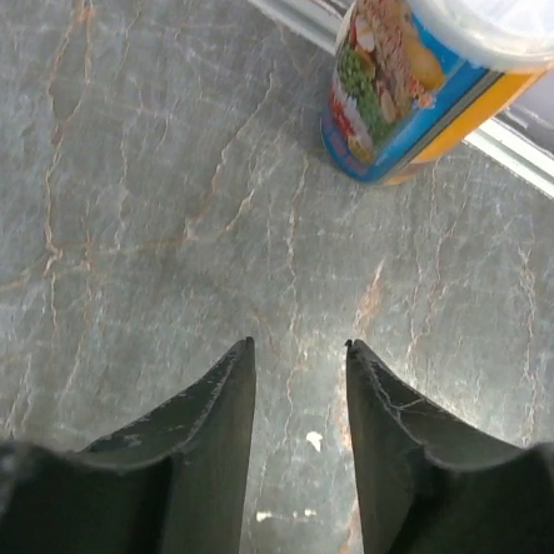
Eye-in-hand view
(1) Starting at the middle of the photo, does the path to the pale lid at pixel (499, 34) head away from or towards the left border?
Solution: away from
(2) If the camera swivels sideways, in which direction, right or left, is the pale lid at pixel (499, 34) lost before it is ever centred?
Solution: left
